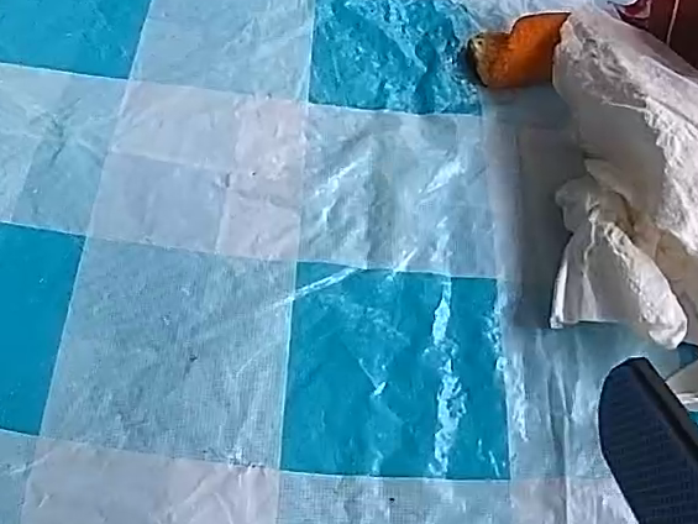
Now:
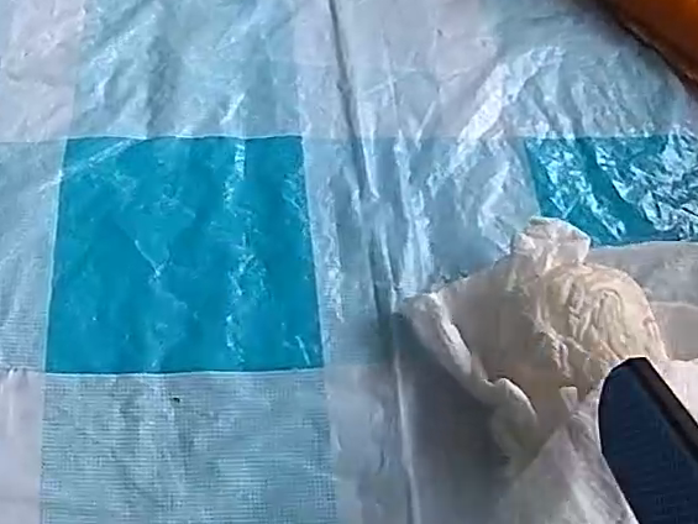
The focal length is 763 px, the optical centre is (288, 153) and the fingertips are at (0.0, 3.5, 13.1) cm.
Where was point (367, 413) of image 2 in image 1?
[541, 518]
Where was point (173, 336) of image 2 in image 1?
[390, 446]
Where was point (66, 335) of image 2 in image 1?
[299, 439]
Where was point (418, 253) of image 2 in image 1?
[586, 389]
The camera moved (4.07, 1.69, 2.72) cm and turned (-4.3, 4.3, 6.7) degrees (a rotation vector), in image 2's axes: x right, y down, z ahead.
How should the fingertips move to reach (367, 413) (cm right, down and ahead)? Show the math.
Match in image 1: (541, 518)
Lens distortion: too large to triangulate
Depth: about 14.0 cm
Right of the camera: about 1.5 cm
Down from the camera: about 5.0 cm
Offset = (right, down, depth) - fingertips = (1.5, 5.0, 14.0) - (0.0, 3.5, 13.1) = (1.5, 1.5, 0.9) cm
Is that point where the fingertips would close? maybe
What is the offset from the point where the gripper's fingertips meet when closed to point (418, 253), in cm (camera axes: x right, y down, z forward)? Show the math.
Match in image 1: (586, 389)
Lens distortion: too large to triangulate
Depth: about 16.1 cm
Right of the camera = (x - centre x) * depth / focal length = (418 - 288) * 16.1 / 763 = 2.7 cm
Down from the camera = (y - centre y) * depth / focal length = (253 - 153) * 16.1 / 763 = 2.1 cm
Offset = (right, down, depth) - fingertips = (2.7, 2.1, 16.1) - (0.0, 3.5, 13.1) = (2.7, -1.4, 3.0) cm
Is that point where the fingertips would close? no
